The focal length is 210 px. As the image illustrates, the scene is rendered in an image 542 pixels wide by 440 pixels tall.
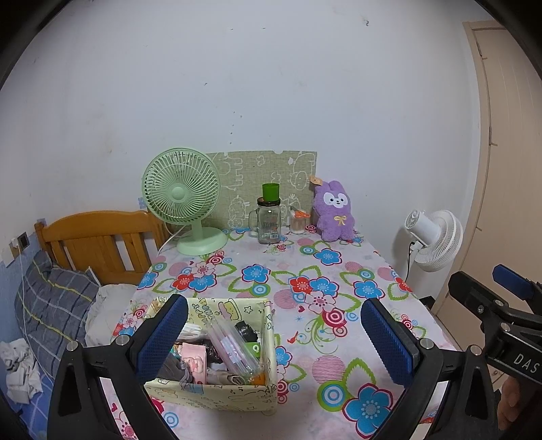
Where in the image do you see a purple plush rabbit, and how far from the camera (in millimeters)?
(334, 211), 670 millimeters

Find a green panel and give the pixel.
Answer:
(263, 178)

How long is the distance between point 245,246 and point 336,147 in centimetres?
47.9

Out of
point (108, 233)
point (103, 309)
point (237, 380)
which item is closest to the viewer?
point (237, 380)

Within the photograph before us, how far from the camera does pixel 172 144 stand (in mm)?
617

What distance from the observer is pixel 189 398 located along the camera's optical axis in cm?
19.0

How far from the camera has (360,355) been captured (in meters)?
0.303

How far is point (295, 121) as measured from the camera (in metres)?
0.635

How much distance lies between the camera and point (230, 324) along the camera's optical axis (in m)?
0.287

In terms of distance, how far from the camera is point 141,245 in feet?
2.413

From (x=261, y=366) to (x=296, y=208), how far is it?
24.11 inches

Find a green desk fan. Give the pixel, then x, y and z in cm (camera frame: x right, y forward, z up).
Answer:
(184, 199), at (-22.2, 48.7, 9.4)

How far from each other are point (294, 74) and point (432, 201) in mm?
879

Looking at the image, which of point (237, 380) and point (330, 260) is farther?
point (330, 260)

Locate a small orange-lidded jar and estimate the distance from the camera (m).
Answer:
(299,221), 0.715 m

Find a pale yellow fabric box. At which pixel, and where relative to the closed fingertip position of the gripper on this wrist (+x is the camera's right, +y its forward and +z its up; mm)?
(216, 392), offset (-62, 46, -137)

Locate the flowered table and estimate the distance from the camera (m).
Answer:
[305, 304], 0.430 m

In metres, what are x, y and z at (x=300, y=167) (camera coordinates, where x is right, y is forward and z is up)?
(0.098, 0.713, 0.248)

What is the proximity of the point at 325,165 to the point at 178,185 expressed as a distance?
511 mm

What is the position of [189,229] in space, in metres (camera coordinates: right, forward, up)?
(-0.319, 0.757, 0.029)

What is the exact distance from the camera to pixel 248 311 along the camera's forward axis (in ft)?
1.033

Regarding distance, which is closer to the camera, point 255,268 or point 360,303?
point 360,303

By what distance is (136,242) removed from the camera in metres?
0.726
